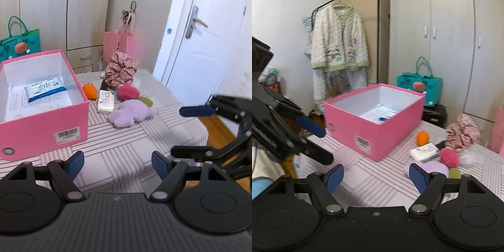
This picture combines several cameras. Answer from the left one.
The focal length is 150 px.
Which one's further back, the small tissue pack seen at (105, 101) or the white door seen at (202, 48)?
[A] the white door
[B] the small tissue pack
A

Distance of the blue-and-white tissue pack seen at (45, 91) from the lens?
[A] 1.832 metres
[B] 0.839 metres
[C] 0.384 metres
C

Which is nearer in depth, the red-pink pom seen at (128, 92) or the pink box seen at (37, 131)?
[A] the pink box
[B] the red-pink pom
A

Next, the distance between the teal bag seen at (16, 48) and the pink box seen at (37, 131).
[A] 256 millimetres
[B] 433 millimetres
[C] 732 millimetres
C

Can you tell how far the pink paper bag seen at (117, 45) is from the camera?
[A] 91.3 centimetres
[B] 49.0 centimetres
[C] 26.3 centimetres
A

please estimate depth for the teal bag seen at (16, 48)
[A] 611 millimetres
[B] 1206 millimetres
A

